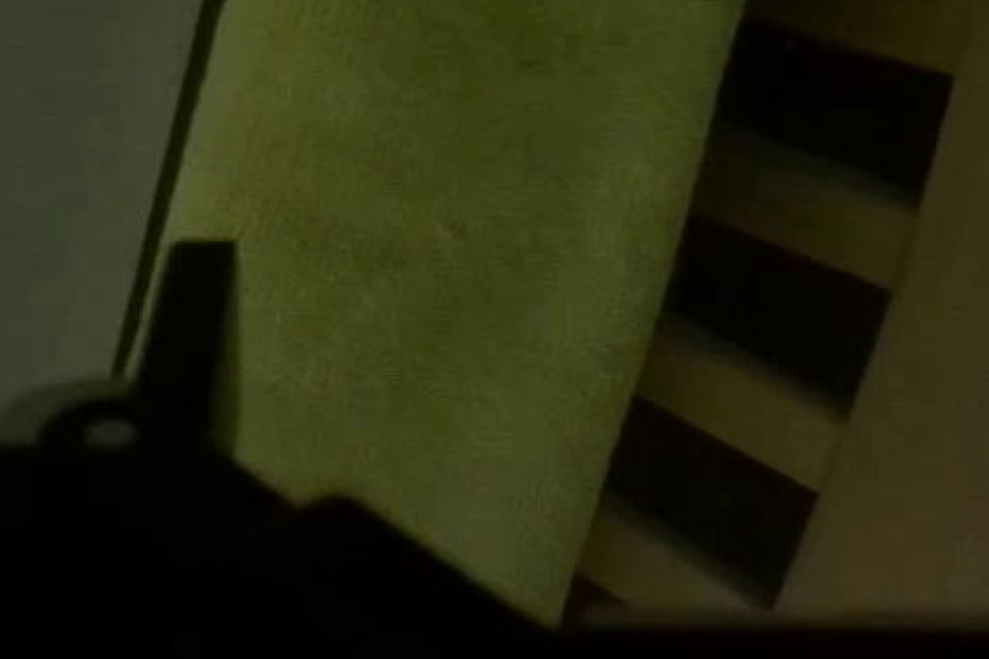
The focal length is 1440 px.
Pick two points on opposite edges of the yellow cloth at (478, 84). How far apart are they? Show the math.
Real size ≈ 9.1 cm
Edges: (223, 12), (699, 148)
Size in pixels = √((699 − 223)² + (148 − 12)²) = 495 px
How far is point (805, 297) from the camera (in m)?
0.40
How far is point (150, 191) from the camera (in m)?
0.26
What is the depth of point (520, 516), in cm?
27.2
